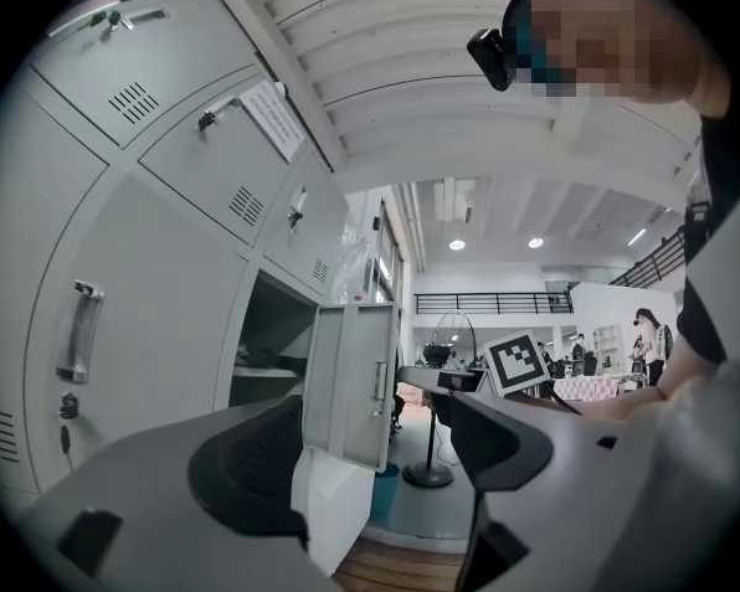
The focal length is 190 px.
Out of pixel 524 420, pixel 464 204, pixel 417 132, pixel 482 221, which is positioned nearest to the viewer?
pixel 524 420

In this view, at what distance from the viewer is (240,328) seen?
31.7 cm

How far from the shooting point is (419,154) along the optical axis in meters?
1.24

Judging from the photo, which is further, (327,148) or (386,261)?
(386,261)

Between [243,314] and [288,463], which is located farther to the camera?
[243,314]

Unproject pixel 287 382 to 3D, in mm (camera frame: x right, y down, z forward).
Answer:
(-278, 290, 566)

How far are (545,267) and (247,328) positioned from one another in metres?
8.06

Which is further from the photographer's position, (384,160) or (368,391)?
(384,160)

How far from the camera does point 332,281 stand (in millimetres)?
654

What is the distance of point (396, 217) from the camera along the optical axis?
15.410 feet

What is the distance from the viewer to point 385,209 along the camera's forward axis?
4470 mm

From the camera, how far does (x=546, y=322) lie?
453.8 centimetres

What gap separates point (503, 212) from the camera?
4.24 meters

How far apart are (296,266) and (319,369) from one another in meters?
0.29

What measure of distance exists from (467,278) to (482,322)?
1.65 m

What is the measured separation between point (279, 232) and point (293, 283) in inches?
5.21

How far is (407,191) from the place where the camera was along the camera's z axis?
4188 mm

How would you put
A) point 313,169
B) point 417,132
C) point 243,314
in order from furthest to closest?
1. point 417,132
2. point 313,169
3. point 243,314

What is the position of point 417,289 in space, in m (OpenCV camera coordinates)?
(1.785, -0.237, 6.869)

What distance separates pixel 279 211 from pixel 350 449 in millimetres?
616

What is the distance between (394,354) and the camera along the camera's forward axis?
0.44 m

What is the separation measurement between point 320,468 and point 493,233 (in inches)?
258.29

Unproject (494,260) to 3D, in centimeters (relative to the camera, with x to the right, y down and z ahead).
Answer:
(451.7, -133.6, 599.4)
